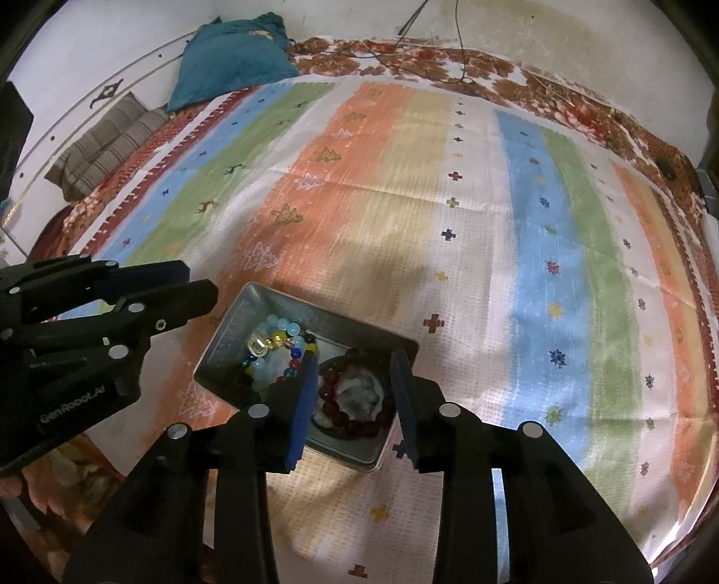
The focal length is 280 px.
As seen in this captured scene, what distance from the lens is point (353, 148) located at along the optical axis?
382 millimetres

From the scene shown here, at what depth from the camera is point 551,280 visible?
262mm

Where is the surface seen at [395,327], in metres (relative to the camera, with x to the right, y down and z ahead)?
(0.033, 0.031, 0.246)

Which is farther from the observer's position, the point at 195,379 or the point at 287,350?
the point at 287,350

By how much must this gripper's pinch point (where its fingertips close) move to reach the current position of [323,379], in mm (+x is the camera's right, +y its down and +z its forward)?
(-30, 35, 92)

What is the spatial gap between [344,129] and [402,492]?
0.498m

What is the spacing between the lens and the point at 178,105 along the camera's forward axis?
0.518 meters

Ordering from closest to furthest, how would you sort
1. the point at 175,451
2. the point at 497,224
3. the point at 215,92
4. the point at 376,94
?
the point at 175,451 → the point at 497,224 → the point at 376,94 → the point at 215,92

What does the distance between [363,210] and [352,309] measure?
5.09 inches

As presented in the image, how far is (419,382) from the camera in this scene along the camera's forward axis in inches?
3.74

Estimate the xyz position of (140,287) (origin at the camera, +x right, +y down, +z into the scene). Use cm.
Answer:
(-11.4, -0.3, 11.1)

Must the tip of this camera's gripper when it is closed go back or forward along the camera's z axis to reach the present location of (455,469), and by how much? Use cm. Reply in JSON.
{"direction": "back", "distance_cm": 7.4}

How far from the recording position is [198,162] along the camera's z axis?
40.4 cm

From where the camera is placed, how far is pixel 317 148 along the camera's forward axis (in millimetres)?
385

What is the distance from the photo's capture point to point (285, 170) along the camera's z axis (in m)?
0.360

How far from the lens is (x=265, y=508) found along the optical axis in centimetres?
4.6

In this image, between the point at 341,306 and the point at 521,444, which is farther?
the point at 341,306

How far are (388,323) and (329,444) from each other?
11.8 centimetres

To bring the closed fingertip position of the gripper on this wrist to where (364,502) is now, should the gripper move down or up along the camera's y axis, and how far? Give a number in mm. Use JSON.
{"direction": "down", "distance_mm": 122}

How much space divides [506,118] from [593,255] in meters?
0.371

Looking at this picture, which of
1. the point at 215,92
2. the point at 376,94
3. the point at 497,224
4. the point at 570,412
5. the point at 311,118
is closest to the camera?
the point at 570,412

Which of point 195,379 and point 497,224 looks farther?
point 497,224

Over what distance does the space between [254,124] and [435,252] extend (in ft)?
1.482

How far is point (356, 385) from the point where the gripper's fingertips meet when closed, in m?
0.097

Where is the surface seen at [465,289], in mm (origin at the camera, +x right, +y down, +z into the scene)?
(106, -4, 261)

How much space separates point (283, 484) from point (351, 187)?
13.27 inches

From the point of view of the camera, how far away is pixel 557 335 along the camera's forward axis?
231mm
